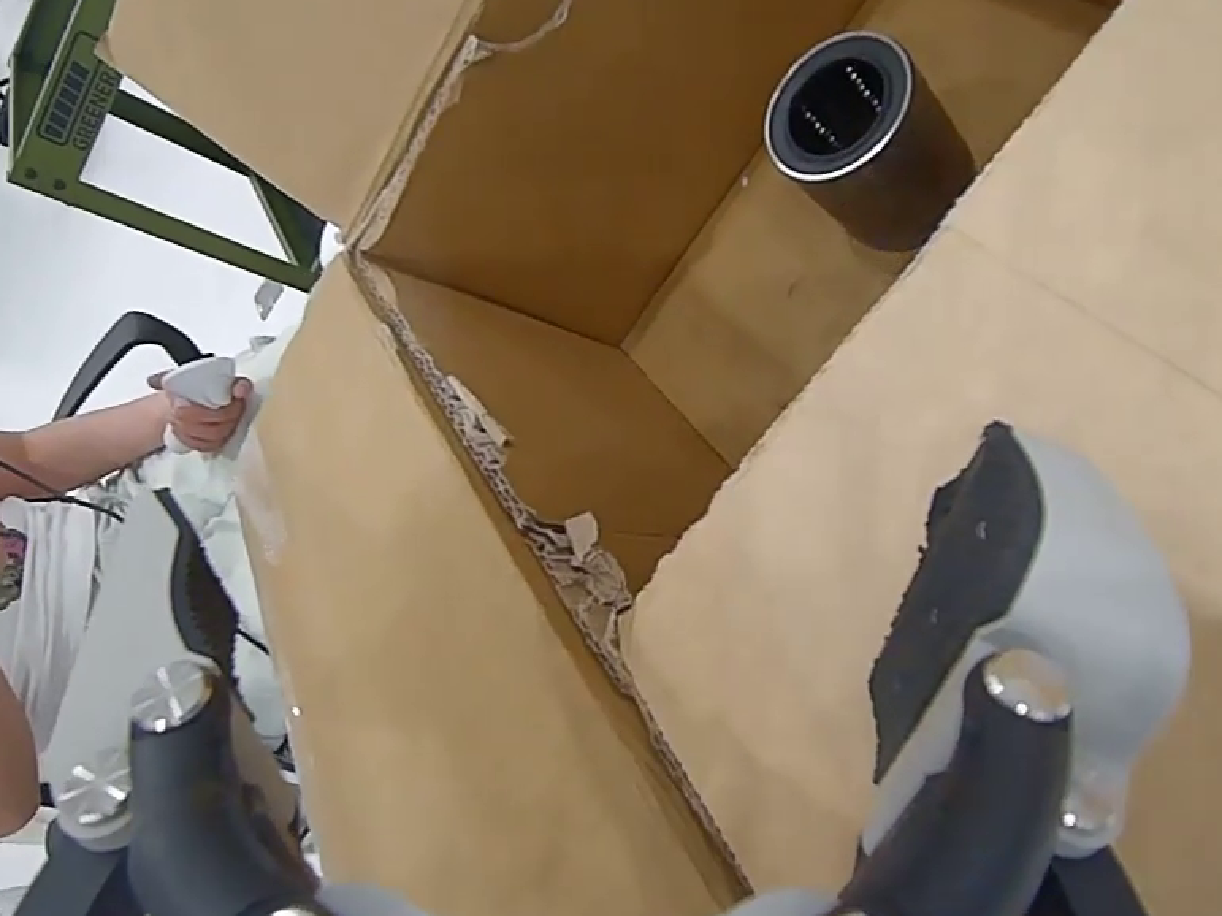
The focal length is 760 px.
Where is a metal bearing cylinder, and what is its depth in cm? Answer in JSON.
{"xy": [883, 181], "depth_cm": 24.4}
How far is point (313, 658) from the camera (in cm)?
24.4
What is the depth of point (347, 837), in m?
0.213
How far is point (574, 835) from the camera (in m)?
0.160
